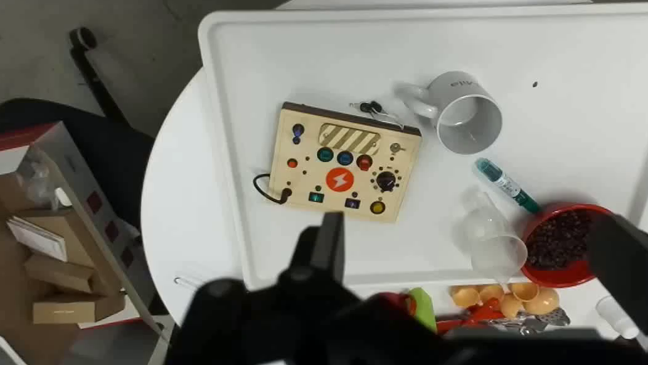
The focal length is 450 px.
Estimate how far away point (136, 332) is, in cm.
104.7
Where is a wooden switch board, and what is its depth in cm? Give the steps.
Location: (305, 186)
Edges: (274, 151), (410, 178)
Size in pixels = √((410 − 274)² + (178 − 151)²) = 139 px
Physical size ≈ 19.7 cm
Depth = focal length × physical size / size in pixels = 450 × 19.7 / 139 = 63.8 cm
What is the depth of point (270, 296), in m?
0.114
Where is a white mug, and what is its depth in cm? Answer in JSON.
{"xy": [448, 92], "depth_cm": 56.0}
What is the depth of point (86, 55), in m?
1.347
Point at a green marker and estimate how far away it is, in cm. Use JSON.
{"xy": [507, 186], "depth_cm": 67.4}
